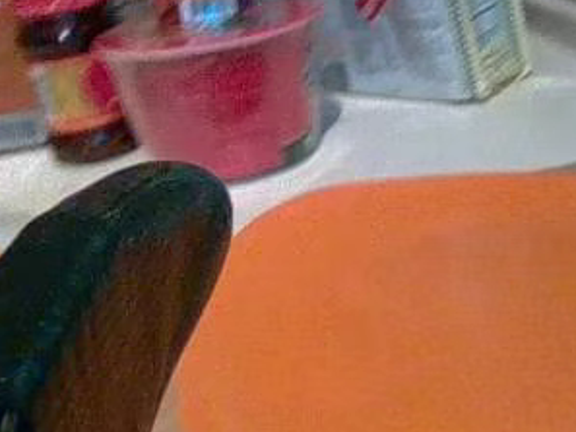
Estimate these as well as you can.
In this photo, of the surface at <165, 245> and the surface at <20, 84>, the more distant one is the surface at <20, 84>.
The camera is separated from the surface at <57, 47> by 487mm.
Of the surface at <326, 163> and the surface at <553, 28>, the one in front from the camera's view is the surface at <326, 163>.
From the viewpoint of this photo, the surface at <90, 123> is 506mm away.
